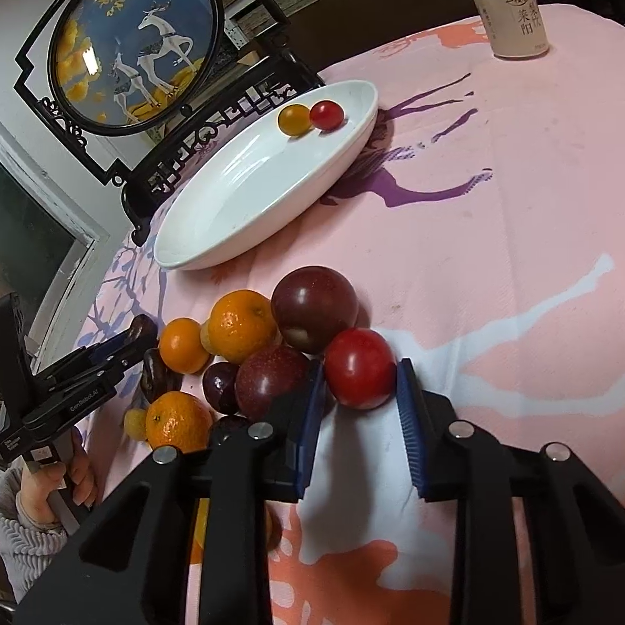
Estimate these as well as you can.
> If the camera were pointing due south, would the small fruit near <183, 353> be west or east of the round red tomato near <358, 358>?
east
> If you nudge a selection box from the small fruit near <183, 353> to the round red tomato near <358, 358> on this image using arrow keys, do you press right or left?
right
